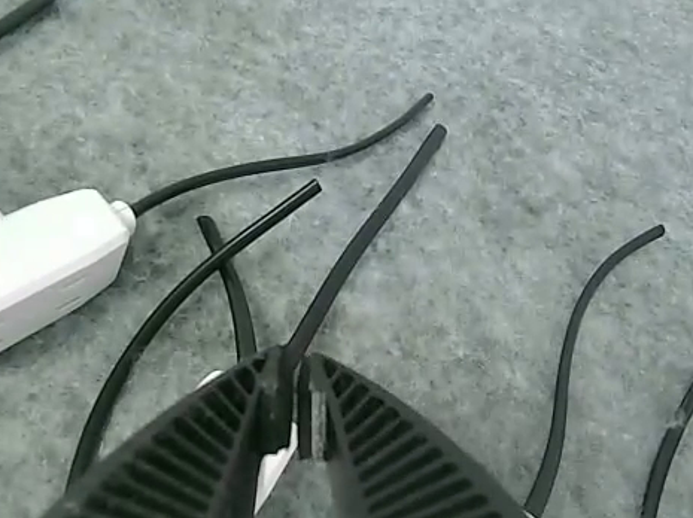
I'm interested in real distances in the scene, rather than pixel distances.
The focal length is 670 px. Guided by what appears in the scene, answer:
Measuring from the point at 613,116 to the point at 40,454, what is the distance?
26.3 centimetres

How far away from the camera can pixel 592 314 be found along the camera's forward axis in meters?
0.240

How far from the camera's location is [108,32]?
0.785ft

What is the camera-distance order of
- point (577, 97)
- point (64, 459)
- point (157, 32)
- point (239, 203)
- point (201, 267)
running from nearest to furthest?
point (64, 459) → point (201, 267) → point (239, 203) → point (157, 32) → point (577, 97)

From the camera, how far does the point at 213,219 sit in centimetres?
21.4

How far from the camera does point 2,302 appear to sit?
0.153 metres

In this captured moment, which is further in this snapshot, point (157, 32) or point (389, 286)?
point (157, 32)

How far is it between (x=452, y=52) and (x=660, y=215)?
111mm

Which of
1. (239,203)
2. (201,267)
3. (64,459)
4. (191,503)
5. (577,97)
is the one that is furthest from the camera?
(577,97)

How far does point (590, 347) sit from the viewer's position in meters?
0.233

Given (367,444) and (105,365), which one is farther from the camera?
(105,365)

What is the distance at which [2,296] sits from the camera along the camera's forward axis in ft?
0.501

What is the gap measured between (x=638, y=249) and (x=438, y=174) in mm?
86

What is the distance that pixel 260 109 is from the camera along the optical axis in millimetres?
242

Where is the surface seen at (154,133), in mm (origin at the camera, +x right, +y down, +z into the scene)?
(-64, -42, 223)

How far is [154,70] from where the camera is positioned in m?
0.236

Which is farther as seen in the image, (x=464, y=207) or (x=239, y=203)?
(x=464, y=207)

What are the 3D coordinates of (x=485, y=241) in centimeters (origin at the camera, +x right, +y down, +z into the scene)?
(5.0, -0.6, 24.3)

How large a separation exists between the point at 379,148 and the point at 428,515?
0.181m

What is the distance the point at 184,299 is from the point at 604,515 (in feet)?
0.457

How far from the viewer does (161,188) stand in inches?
8.09

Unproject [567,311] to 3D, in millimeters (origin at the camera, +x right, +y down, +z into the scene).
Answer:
(78, 19, 238)

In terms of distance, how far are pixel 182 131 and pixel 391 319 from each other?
0.094 m
